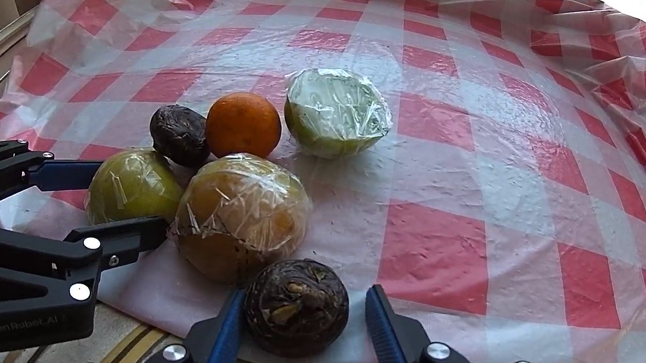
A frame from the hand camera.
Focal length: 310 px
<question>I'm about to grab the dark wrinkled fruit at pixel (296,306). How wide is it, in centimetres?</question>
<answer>3.9 cm</answer>
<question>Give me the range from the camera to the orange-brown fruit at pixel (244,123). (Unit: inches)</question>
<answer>5.8 in</answer>
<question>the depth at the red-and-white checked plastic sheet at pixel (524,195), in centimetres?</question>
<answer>16.1 cm</answer>
